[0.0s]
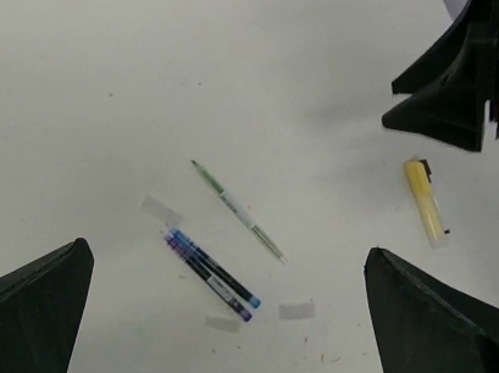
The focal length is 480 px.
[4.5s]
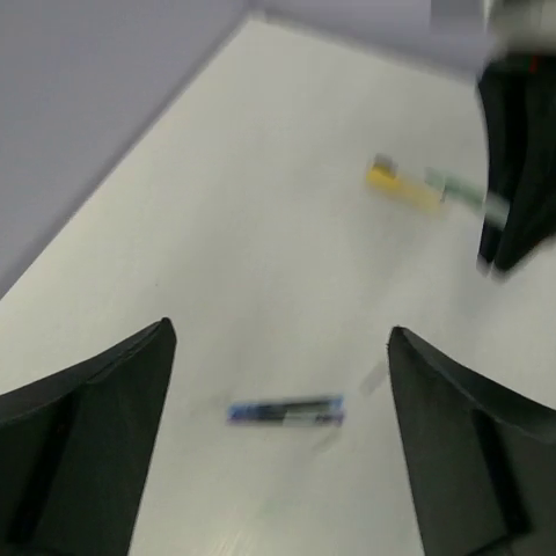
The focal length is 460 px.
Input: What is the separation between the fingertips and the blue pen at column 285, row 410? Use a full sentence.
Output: From the end effector fingertips to the blue pen at column 285, row 410 it is 323 millimetres.
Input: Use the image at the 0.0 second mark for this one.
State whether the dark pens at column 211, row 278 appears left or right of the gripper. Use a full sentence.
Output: Relative to my fingers, the dark pens at column 211, row 278 are on my left.
